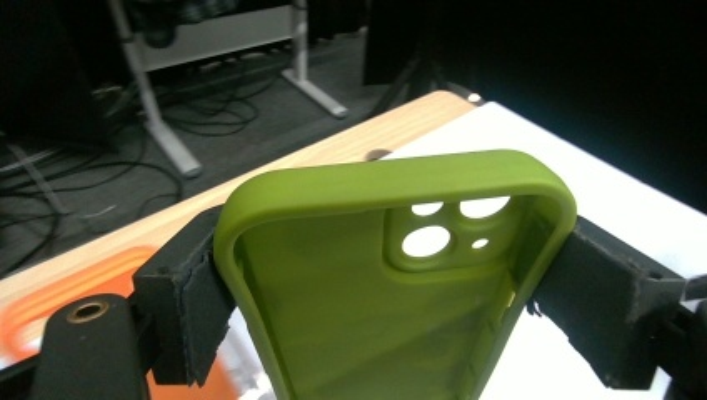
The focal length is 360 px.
I need the actual distance from the spot at pixel (55, 25) to the phone case located at (392, 275), not the on-screen one. Use metres. A rough figure will do. Digits only.
1.31

the depth at the phone case located at (392, 275) (metres)? A rough figure will do. Digits only.
0.09

How far off is the spot at pixel (145, 330) from whoever took this picture (metres)? A rough figure will do. Digits only.
0.06

Measure the spot at pixel (217, 169) to the spot at pixel (394, 74), straight line. Use metres. A rough figure will do. Digits only.
0.90

How far back from the lens is the spot at pixel (394, 74) (metres)? A rough figure will do. Digits only.
1.69

What depth does the camera see the spot at pixel (87, 27) at (metres)? A rough figure will do. Digits only.
1.36

how far apart the spot at pixel (145, 330) and the spot at pixel (384, 292)
Use metres. A rough figure will do. Digits only.
0.05

Distance of the spot at pixel (217, 169) from the lens (metres)? A rough figure will do. Digits only.
1.42

